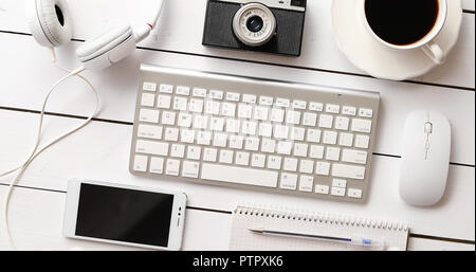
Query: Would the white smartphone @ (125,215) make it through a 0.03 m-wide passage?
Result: no
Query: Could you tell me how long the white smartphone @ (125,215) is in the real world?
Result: 0.140 m
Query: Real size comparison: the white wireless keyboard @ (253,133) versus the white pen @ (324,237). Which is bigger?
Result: the white wireless keyboard
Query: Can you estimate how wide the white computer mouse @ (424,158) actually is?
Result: 0.054 m
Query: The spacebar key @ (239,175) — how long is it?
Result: 0.088 m
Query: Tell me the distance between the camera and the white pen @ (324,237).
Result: 0.866 m
